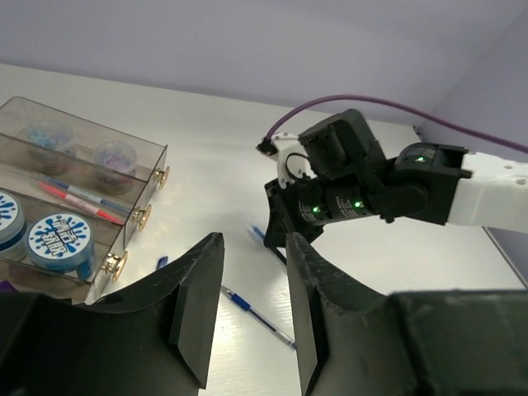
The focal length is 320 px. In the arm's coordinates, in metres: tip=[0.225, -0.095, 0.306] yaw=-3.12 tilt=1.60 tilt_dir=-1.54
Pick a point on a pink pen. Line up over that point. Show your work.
Pink pen: at (70, 198)
Spot straight below the gripper: (176, 381)
Offset right in the image ≈ -0.186 m
Offset up in the image ≈ 0.214 m
Image right, in the arm's axes = (cos(yaw), sin(yaw)) = (cos(-3.12), sin(-3.12)) = (-1.000, -0.022)
Image up, in the arm's axes = (-sin(yaw), cos(yaw)) = (0.022, -1.000)
Move = offset right × image right + offset up × image up = -0.186 × (-1.000, -0.022) + 0.214 × (0.022, -1.000) = (0.191, -0.210) m
Target = tip + move = (0.225, -0.095) + (0.191, -0.210) = (0.416, -0.305) m
Distance to move = √(0.191² + (-0.210)²) = 0.284 m
Lined up before moving (within 0.02 m)? 0.284 ≥ 0.02, so no
